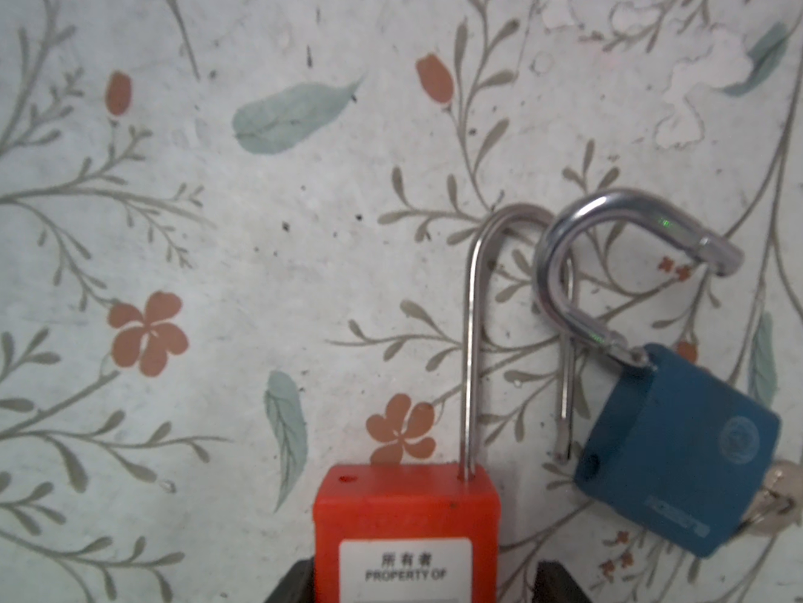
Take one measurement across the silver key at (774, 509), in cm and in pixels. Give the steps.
Actual size ~ 2.0 cm
Opposite edges: (761, 534), (799, 465)
Size in pixels = sqrt((799 - 761)**2 + (534 - 465)**2) = 79 px
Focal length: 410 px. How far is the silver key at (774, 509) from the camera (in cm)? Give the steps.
Distance from the camera = focal length * actual size / size in pixels = 410 * 2.0 / 79 = 10.4 cm
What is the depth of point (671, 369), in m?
0.091
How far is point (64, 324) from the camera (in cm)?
9.4
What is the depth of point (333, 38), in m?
0.092
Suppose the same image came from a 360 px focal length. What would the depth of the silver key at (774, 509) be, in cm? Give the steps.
Distance from the camera = focal length * actual size / size in pixels = 360 * 2.0 / 79 = 9.1 cm
